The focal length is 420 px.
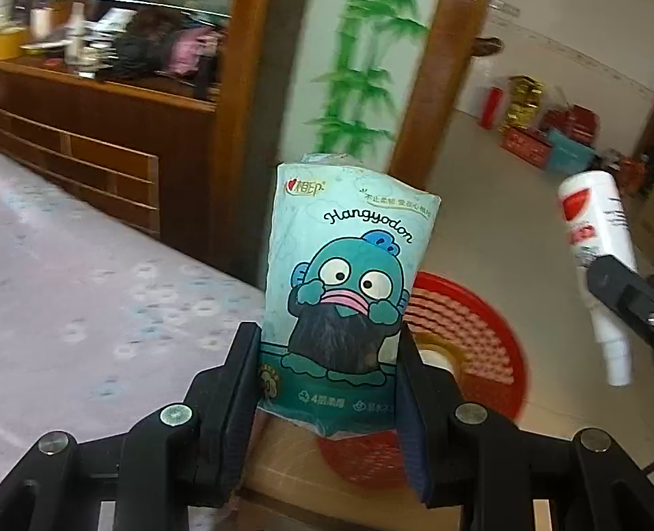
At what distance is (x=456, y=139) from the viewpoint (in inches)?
125.26

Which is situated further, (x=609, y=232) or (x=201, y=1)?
(x=201, y=1)

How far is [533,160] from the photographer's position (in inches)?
124.61

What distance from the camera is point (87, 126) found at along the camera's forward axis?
0.61 m

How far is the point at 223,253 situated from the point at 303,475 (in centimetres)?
40.5

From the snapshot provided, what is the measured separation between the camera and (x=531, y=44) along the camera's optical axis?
122.81 inches

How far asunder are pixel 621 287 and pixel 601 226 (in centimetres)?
2.9

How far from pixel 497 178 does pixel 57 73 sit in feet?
9.15

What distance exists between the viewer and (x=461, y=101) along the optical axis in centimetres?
371.6

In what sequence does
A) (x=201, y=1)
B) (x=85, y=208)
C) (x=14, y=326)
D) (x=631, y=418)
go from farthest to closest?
(x=631, y=418), (x=201, y=1), (x=85, y=208), (x=14, y=326)

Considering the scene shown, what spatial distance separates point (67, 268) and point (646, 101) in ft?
14.49

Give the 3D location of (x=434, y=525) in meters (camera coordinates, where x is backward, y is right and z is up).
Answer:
(-0.445, 0.134, -0.332)

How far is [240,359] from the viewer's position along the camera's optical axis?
0.318 ft

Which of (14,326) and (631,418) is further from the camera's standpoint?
(631,418)

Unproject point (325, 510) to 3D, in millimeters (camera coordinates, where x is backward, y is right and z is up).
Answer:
(-486, -1, -324)

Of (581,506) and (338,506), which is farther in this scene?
(338,506)

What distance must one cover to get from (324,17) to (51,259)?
50.0 centimetres

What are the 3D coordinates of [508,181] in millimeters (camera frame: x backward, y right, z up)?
(-2788, 1315, 585)

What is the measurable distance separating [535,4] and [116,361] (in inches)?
160.44

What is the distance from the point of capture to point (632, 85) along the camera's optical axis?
2.88m

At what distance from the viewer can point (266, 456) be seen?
44.1cm

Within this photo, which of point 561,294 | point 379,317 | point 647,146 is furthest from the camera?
point 647,146

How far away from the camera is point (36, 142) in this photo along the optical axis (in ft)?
2.19
